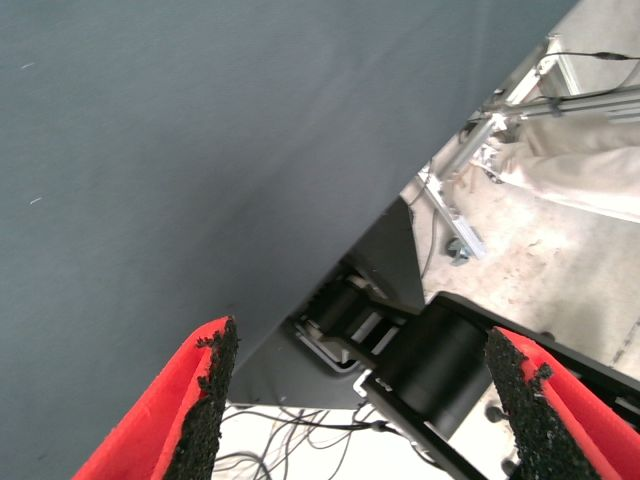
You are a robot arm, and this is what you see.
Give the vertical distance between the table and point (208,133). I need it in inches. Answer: Its height is 0.0 inches.
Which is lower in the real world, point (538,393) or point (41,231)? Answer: Point (41,231) is lower.
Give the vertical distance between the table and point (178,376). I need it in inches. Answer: Its height is 4.9 inches.
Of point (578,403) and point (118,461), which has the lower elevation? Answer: It's point (118,461).
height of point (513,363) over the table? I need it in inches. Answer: It's 5.7 inches up.
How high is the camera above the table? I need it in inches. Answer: The camera is at 7.8 inches.
